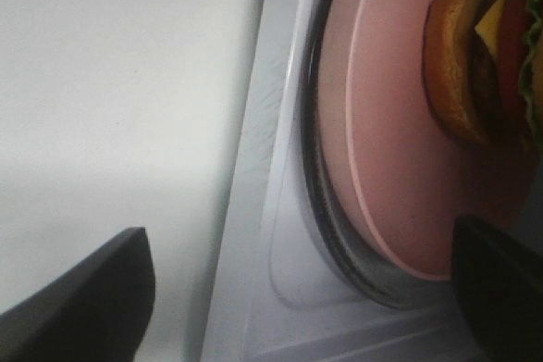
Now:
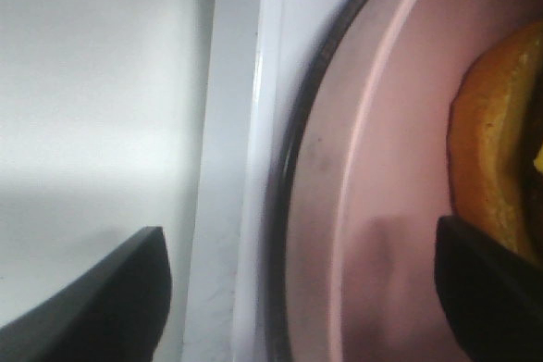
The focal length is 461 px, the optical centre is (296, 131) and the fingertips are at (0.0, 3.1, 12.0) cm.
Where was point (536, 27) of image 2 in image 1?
out of view
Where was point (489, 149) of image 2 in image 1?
[450, 27]
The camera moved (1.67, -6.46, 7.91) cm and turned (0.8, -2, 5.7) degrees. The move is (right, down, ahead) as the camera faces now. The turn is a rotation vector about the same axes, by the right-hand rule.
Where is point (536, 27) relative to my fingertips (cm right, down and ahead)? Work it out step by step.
Same point in image 1: out of view, so can't triangulate
Depth ≈ 17.4 cm
Right of the camera = (x - centre x) * depth / focal length = (536 - 296) * 17.4 / 461 = 9.1 cm
Down from the camera = (y - centre y) * depth / focal length = (27 - 131) * 17.4 / 461 = -3.9 cm
From the fingertips = (right, down, depth) - fingertips = (9.1, -3.9, 17.4) - (0.0, 3.1, 12.0) = (9.1, -7.0, 5.4) cm
Would the fingertips close on that exact spot? no
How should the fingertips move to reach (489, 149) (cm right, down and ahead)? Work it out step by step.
Same point in image 1: (450, 27)
Lens distortion: small
Without the rotation = (450, 27) rotated by (-0.8, 2, -5.7) degrees = (457, 17)
Disparity in y = 17 - 149 = -132 px
Pixels from centre = 17 - 131 = -114 px
Depth = (focal length * move down - pixels from centre * move ahead) / disparity = (461 * (-6.46) - (-114) * 7.91) / (-132) = (-2978.06 - (-901.74)) / (-132) = -2076.32 / (-132) = 15.7 cm
Right of the camera = (x - centre x) * depth / focal length = (489 - 296) * 15.7 / 461 = 6.6 cm
Down from the camera = (y - centre y) * depth / focal length = (149 - 131) * 15.7 / 461 = 0.6 cm
From the fingertips = (right, down, depth) - fingertips = (6.6, 0.6, 15.7) - (0.0, 3.1, 12.0) = (6.6, -2.5, 3.7) cm
Would the fingertips close on that exact spot? no
